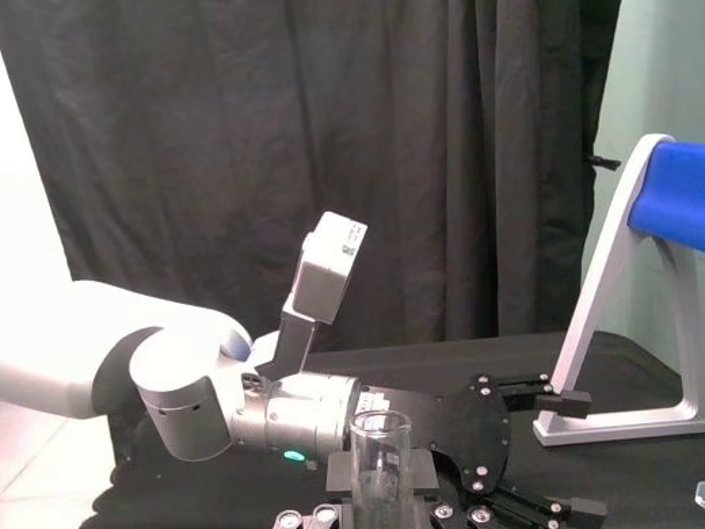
In terms of depth, which comes first from the camera: the spot at (49,433) or the spot at (336,21)?
spot at (336,21)
Along the viewing direction, how far away is the spot at (654,350)? Answer in millimeters. Roughly is fine.
1155
How far back from the lens is the spot at (46,22)? Answer in millimeters. Roughly is fine.
1138
How far does the spot at (502,6) lie from the point of view of this shot? Answer in millimeters. Roughly is fine.
774
Under 680 mm from the camera, the spot at (277,270)?
No
